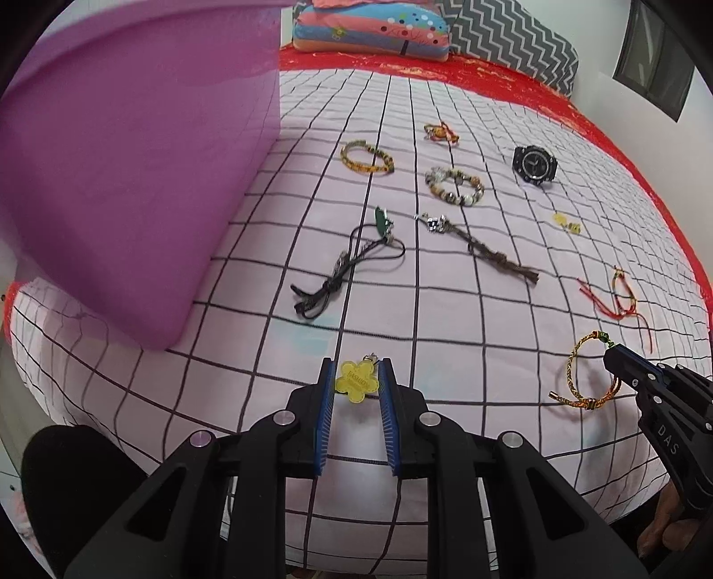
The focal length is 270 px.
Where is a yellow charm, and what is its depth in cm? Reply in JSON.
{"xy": [357, 381], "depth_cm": 11.1}
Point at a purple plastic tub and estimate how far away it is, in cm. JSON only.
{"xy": [182, 141], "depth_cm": 10.9}
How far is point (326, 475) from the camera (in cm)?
12.4
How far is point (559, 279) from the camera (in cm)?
20.0
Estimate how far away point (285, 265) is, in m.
0.189
